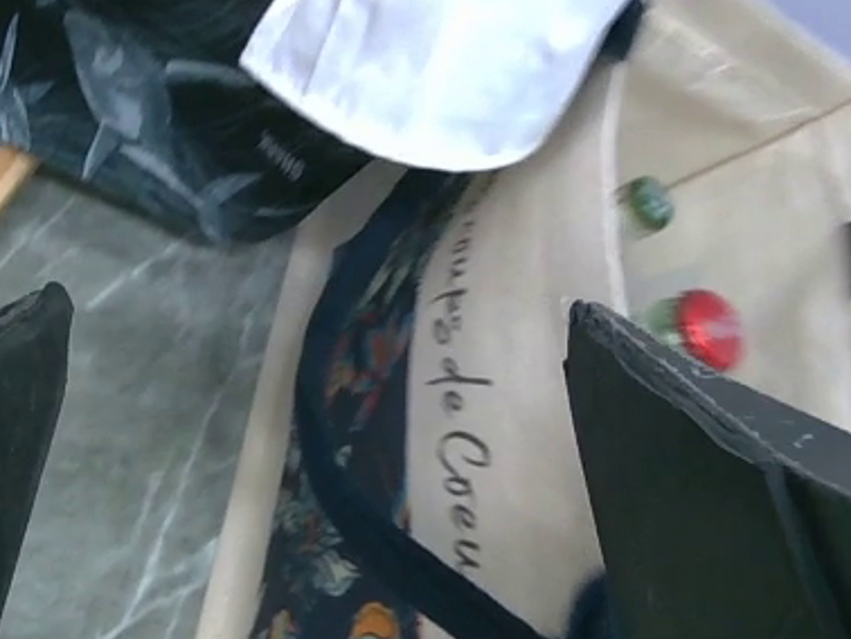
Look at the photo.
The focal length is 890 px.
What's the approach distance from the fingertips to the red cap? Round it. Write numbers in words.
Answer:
three inches
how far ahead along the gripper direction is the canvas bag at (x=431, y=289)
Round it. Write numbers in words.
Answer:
four inches
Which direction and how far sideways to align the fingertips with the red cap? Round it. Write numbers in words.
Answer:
five inches right
